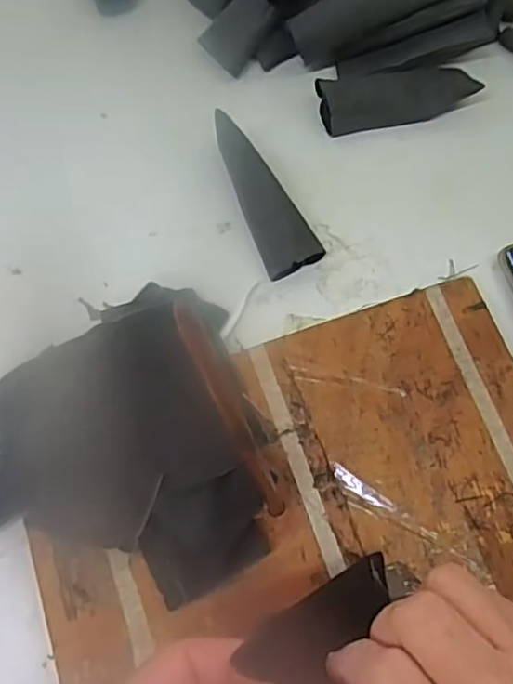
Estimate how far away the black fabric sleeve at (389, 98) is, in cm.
43.5
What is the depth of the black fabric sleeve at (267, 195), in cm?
40.0
